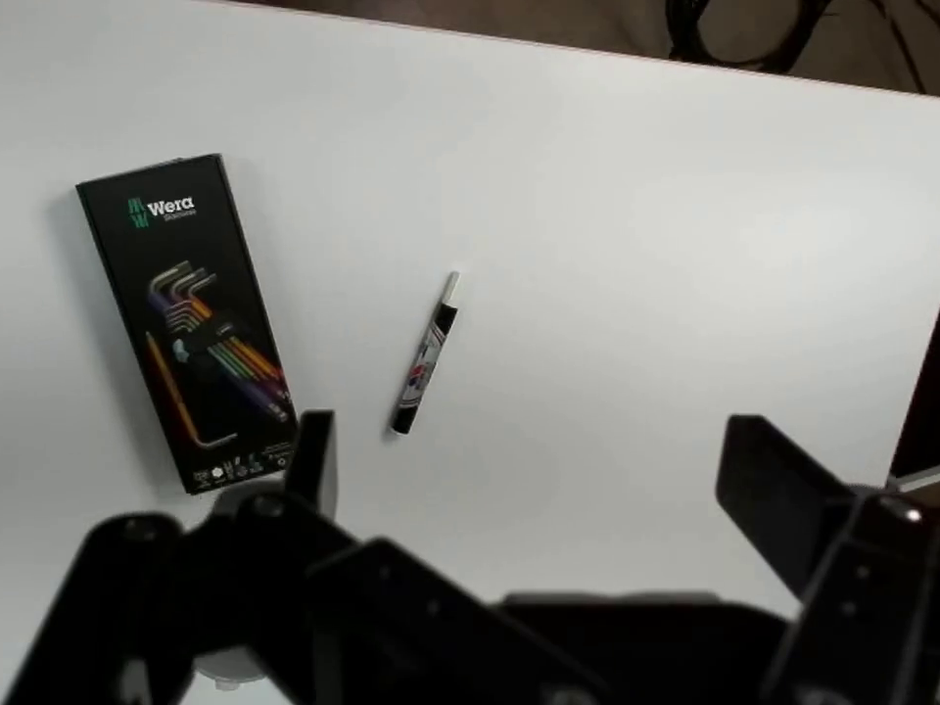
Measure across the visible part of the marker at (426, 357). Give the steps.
Actual size ≈ 13.6 cm
Opposite edges: (396, 432), (458, 281)
Size in pixels = √((458 - 396)² + (432 - 281)²) = 163 px
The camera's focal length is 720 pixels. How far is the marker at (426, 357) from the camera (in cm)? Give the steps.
Depth = focal length × actual size / size in pixels = 720 × 13.6 / 163 = 60.1 cm
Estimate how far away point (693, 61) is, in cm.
139.8
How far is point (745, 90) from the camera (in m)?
0.587
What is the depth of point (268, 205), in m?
0.535
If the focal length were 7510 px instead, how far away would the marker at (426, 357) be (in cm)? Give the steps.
Depth = focal length × actual size / size in pixels = 7510 × 13.6 / 163 = 626.6 cm
